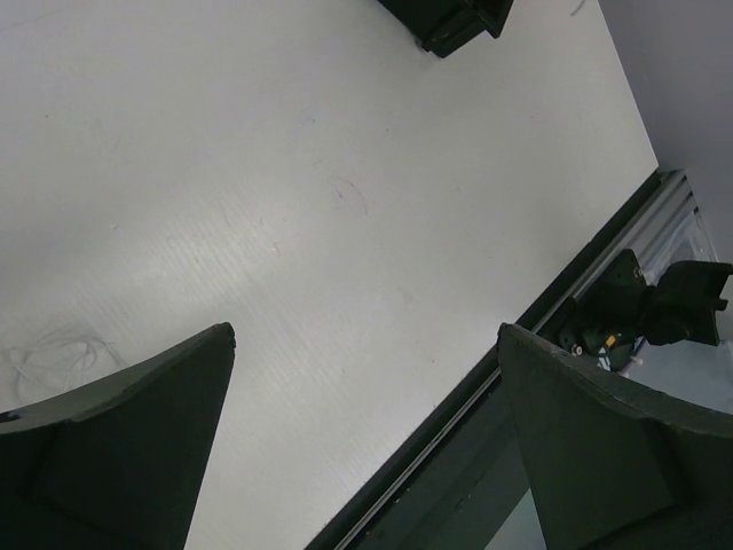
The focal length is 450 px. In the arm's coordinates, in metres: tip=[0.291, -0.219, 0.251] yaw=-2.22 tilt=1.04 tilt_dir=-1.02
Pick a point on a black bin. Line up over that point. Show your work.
Black bin: at (443, 23)
Going straight down, the gripper lands at: (211, 318)
Error right in the image: about 0.194 m
Error up in the image: about 0.273 m
Image right, in the arm's axes = (cos(yaw), sin(yaw)) = (cos(-2.22), sin(-2.22)) = (-0.605, -0.797)
Image up, in the arm's axes = (-sin(yaw), cos(yaw)) = (0.797, -0.605)
Move = error right * image right + error up * image up = 0.194 * (-0.605, -0.797) + 0.273 * (0.797, -0.605) = (0.100, -0.320) m
Goal = tip + move = (0.291, -0.219) + (0.100, -0.320) = (0.391, -0.539) m
Length of the move = sqrt(0.100^2 + (-0.320)^2) = 0.335 m
Lined up to begin with (within 0.02 m)? 0.335 >= 0.02, so no
